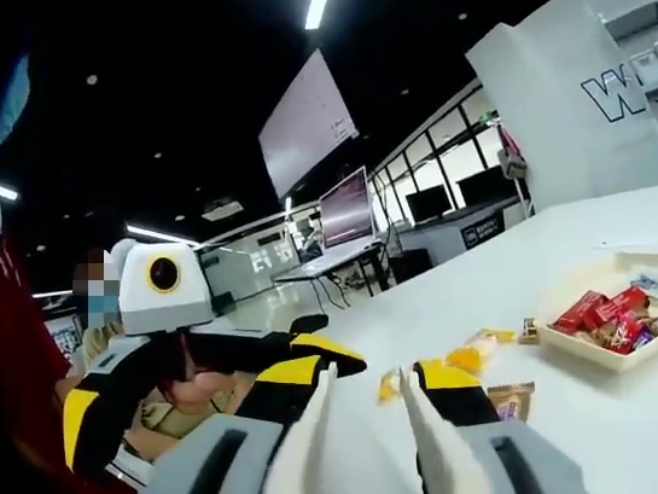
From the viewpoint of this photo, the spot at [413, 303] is fifty centimetres away.
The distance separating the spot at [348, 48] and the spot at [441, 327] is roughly two hundred sixty-nine centimetres.
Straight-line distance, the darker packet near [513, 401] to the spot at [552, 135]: two hundred seventy centimetres.
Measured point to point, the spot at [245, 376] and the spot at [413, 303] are forty-one centimetres apart.
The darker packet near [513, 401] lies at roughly thirteen centimetres from the camera.
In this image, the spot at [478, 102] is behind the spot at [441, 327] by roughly two hundred forty-six centimetres.
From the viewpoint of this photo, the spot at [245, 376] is sixteen centimetres away.
